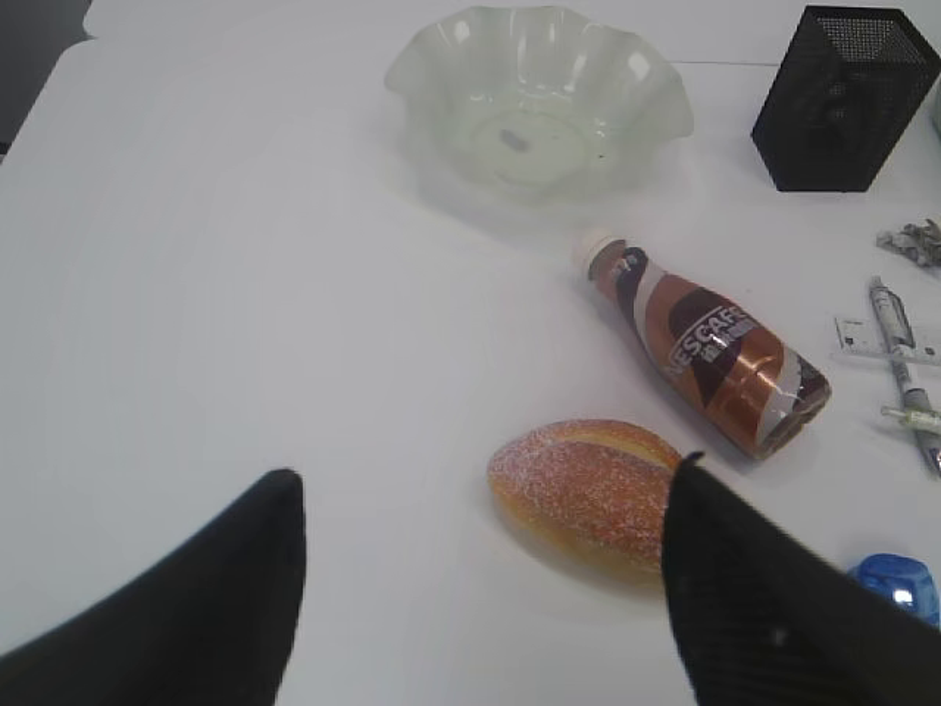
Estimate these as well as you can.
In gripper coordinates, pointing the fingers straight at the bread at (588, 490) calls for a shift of 5 cm right and 11 cm down.
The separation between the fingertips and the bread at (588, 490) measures 20 cm.
